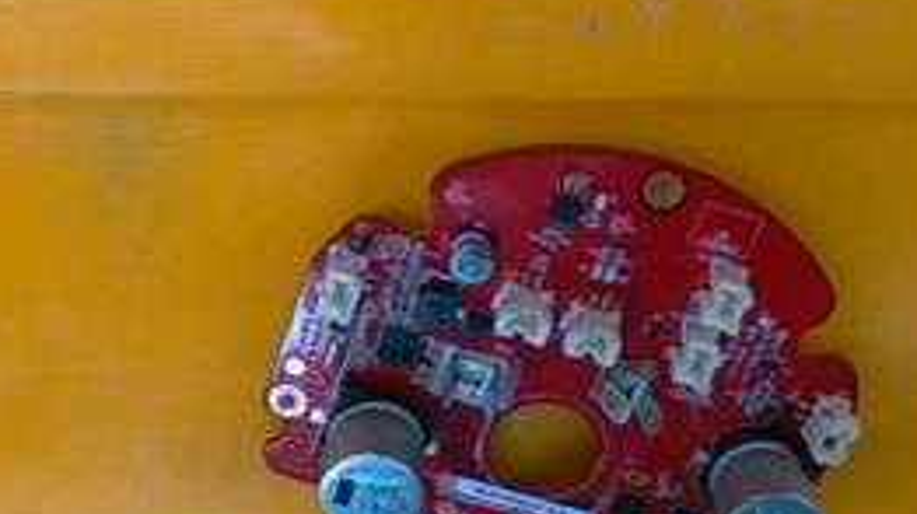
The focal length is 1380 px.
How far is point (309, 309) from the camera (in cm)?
21.4
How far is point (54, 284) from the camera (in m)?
0.221
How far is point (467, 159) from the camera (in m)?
0.207
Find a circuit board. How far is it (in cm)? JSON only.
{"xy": [670, 319], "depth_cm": 21.1}
